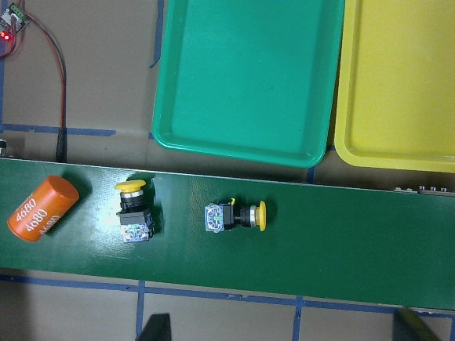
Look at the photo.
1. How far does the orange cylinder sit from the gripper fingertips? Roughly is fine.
From the fingertips, the distance to the orange cylinder comes to 404mm.
